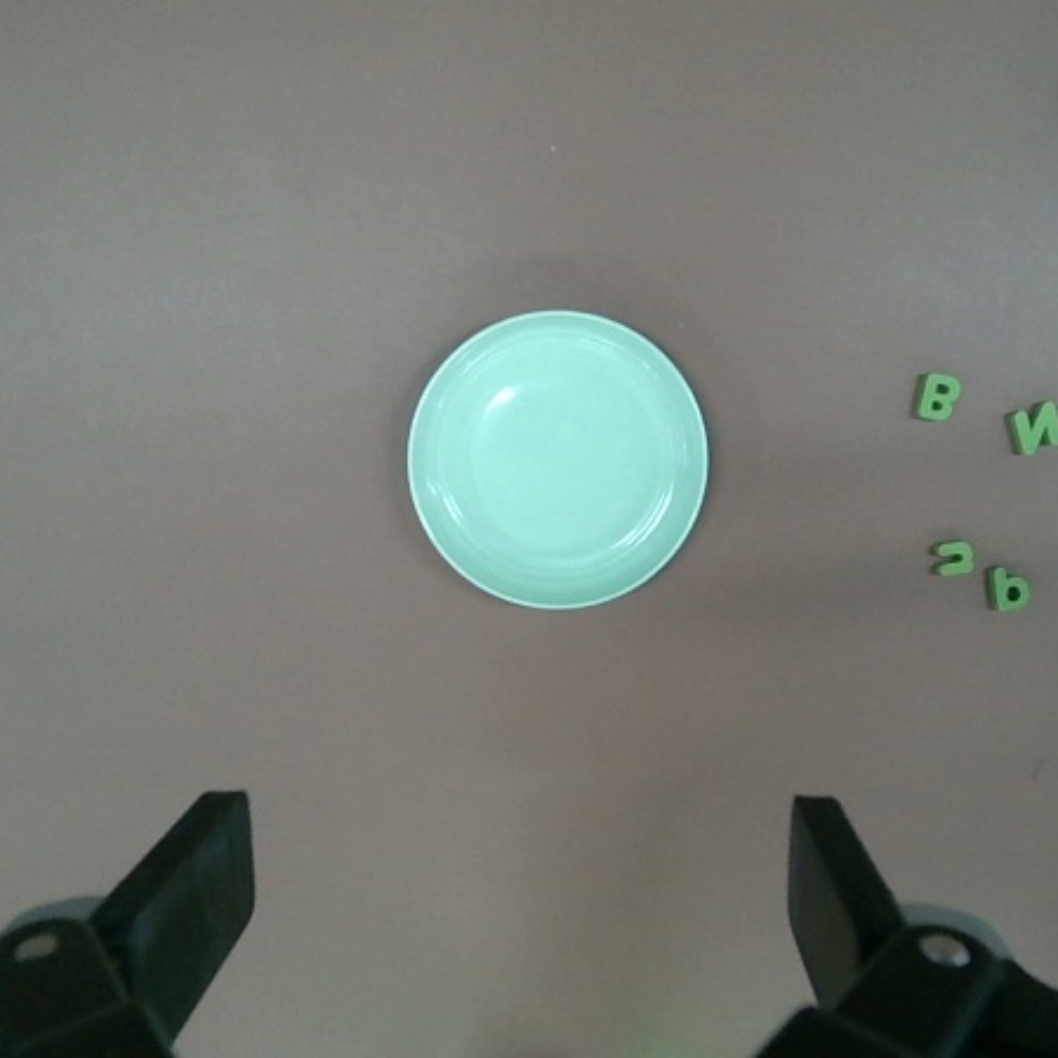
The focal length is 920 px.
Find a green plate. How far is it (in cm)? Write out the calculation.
Location: (557, 463)
Endpoints: (406, 460), (708, 460)
Size in pixels = 708 − 406 = 302 px
Real size ≈ 20.1 cm
Distance from the camera = focal length × real size / size in pixels = 920 × 20.1 / 302 = 61.2 cm
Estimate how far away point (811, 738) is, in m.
0.672
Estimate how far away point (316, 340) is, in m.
0.617
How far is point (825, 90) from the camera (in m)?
0.605
